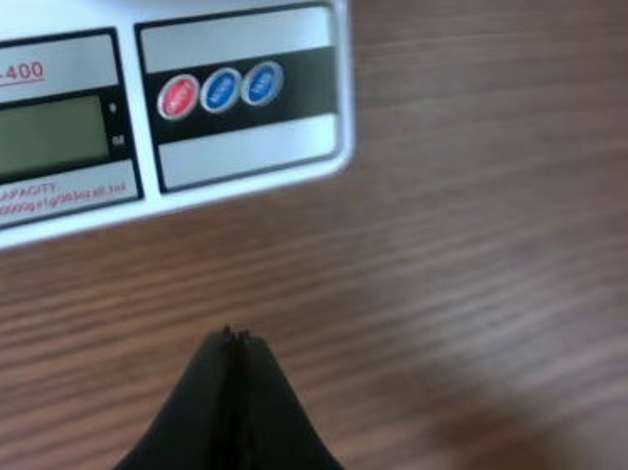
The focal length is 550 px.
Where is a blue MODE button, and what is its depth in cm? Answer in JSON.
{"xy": [261, 90], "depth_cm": 18.3}
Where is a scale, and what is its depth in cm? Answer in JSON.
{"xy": [81, 100], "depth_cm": 16.6}
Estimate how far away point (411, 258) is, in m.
0.23
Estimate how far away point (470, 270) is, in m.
0.24
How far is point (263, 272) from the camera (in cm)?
21.3
